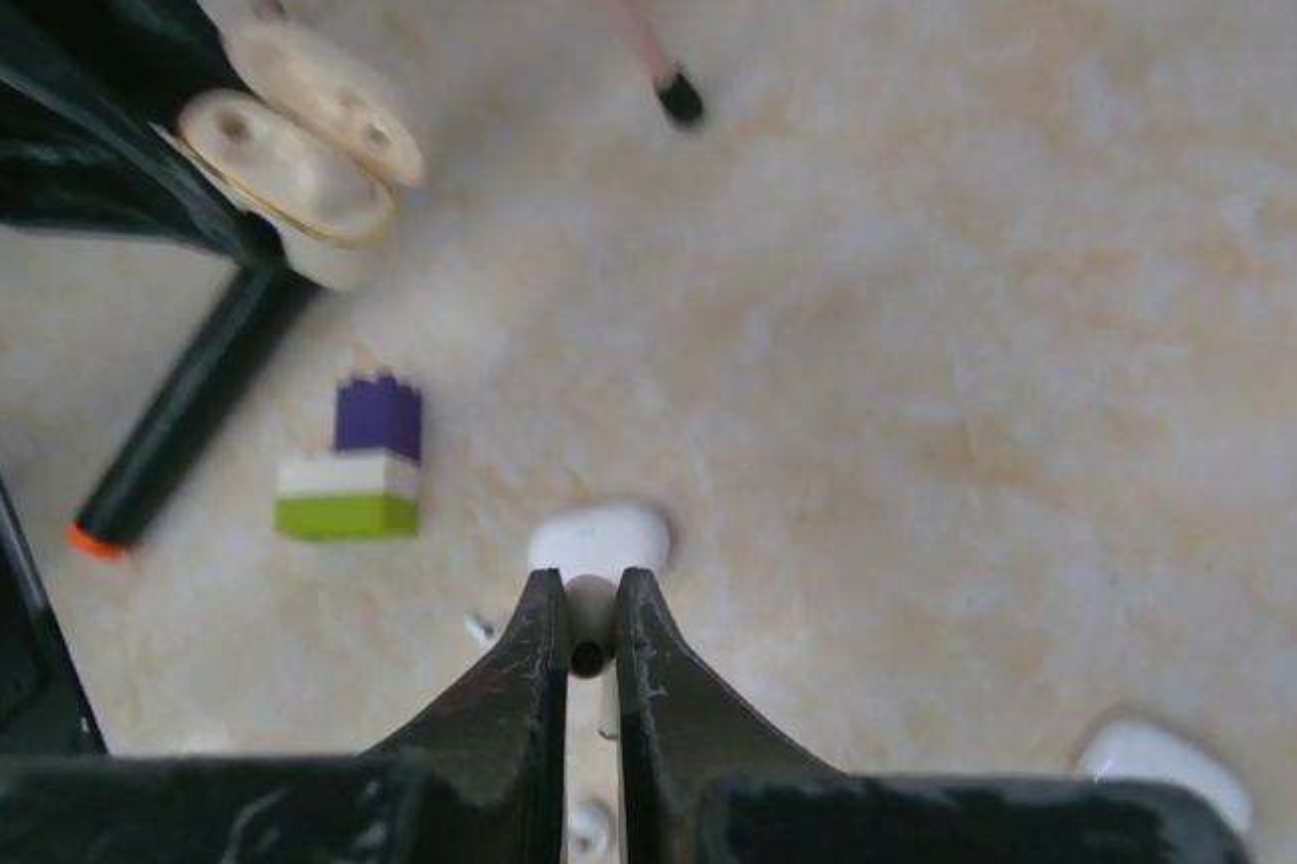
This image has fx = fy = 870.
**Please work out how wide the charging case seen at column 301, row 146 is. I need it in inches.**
2.1 inches.

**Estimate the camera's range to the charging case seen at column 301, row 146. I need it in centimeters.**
19.2 centimeters.

